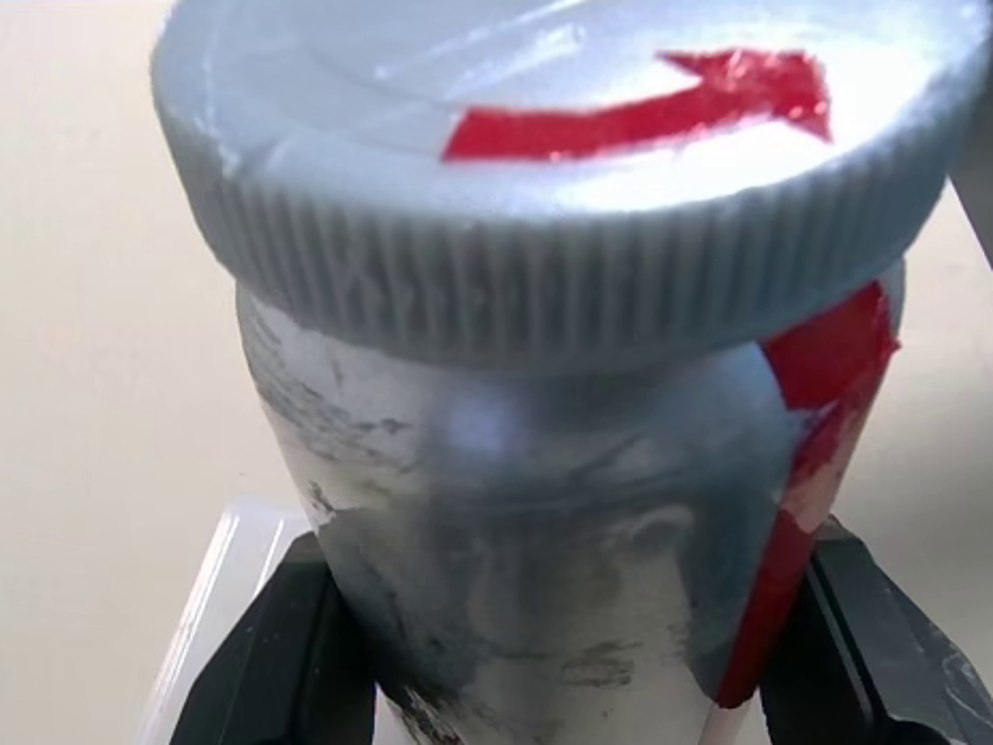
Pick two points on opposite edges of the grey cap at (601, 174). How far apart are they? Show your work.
Actual span: about 5.6 cm
Edges: (180, 174), (944, 174)
Span in pixels = 944 - 180 = 764 px
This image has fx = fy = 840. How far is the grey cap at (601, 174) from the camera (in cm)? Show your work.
Distance = focal length * actual span / span in pixels = 840 * 5.6 / 764 = 6.2 cm
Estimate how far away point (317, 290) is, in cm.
6.2
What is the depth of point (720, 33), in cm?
6.3
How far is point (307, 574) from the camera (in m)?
0.111
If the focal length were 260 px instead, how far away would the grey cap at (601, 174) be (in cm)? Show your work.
Distance = focal length * actual span / span in pixels = 260 * 5.6 / 764 = 1.9 cm
